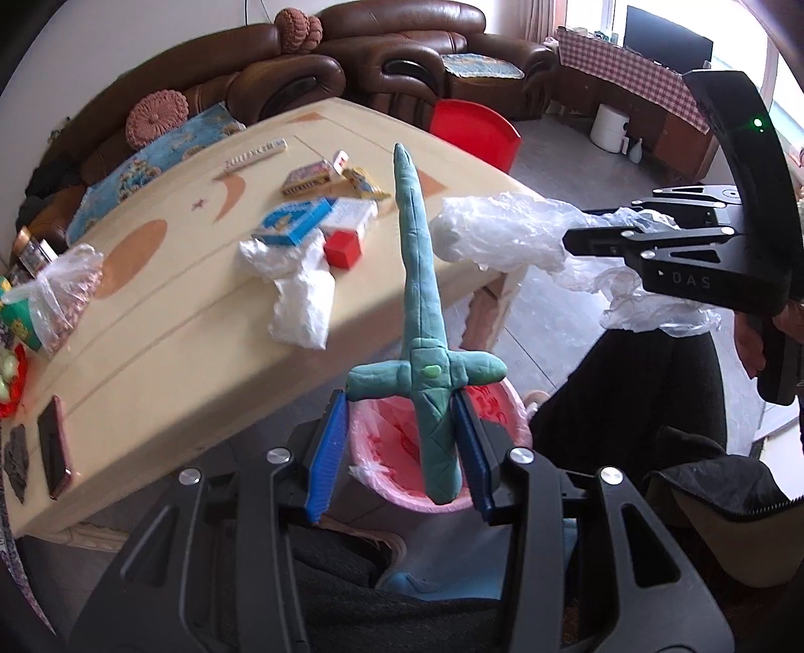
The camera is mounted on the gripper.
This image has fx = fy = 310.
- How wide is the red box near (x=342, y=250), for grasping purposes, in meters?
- About 0.041 meters, judging by the image.
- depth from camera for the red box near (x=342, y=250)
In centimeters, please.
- 31.2 centimeters, roughly.
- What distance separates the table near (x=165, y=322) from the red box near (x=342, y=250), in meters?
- It's about 0.252 meters.
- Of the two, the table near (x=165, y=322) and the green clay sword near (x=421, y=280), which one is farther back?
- The table is more distant.
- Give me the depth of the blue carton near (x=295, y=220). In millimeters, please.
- It's about 306 millimeters away.
